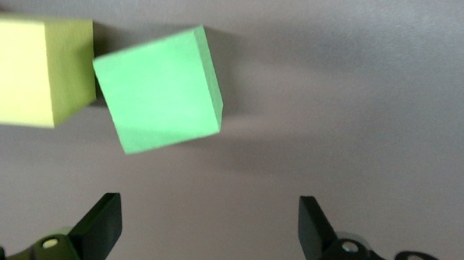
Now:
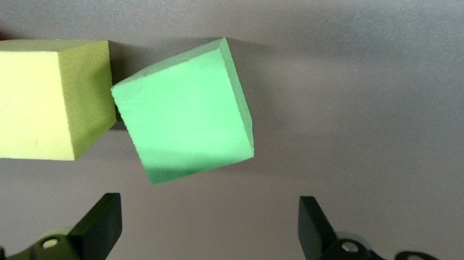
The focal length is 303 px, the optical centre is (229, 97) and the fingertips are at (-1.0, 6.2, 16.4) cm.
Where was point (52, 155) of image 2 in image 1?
[33, 121]
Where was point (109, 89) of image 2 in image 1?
[91, 63]
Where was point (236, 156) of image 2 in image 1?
[203, 130]
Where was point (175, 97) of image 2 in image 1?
[151, 73]
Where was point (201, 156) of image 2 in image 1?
[172, 127]
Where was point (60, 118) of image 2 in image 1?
[42, 86]
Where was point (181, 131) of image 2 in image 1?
[154, 104]
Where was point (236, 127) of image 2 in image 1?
[205, 104]
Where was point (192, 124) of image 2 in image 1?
[165, 98]
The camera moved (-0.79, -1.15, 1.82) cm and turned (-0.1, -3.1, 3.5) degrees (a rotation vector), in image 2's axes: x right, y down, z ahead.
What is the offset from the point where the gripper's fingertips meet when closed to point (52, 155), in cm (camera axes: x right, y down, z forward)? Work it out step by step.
Same point in image 1: (33, 121)
Lens distortion: small
Corrected for the turn = (33, 121) rotated by (0.1, 3.1, -3.5) degrees = (57, 131)
Parallax in y = 131 − 155 = -24 px
Pixels from centre = 131 − 97 = 34 px
Depth = (focal length × move down − pixels from centre × move ahead) / parallax = (303 × (-1.15) − 34 × 1.82) / (-24) = (-348.45 − 61.88) / (-24) = -410.33 / (-24) = 17.1 cm
Right of the camera = (x − centre x) × depth / focal length = (52 − 229) × 17.1 / 303 = -10.0 cm
Down from the camera = (y − centre y) × depth / focal length = (155 − 97) × 17.1 / 303 = 3.3 cm
Offset = (right, down, depth) − fingertips = (-10.0, 3.3, 17.1) − (-1.0, 6.2, 16.4) = (-9.0, -2.9, 0.7) cm
Between the fingers? no
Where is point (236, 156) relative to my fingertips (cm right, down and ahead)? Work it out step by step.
Same point in image 1: (203, 130)
Lens distortion: small
Corrected for the turn = (203, 130) rotated by (0.1, 3.1, -3.5) degrees = (221, 130)
Parallax in y = 130 − 156 = -26 px
Pixels from centre = 130 − 97 = 33 px
Depth = (focal length × move down − pixels from centre × move ahead) / parallax = (303 × (-1.15) − 33 × 1.82) / (-26) = (-348.45 − 60.06) / (-26) = -408.51 / (-26) = 15.7 cm
Right of the camera = (x − centre x) × depth / focal length = (236 − 229) × 15.7 / 303 = 0.4 cm
Down from the camera = (y − centre y) × depth / focal length = (156 − 97) × 15.7 / 303 = 3.1 cm
Offset = (right, down, depth) − fingertips = (0.4, 3.1, 15.7) − (-1.0, 6.2, 16.4) = (1.4, -3.1, -0.7) cm
Between the fingers? no
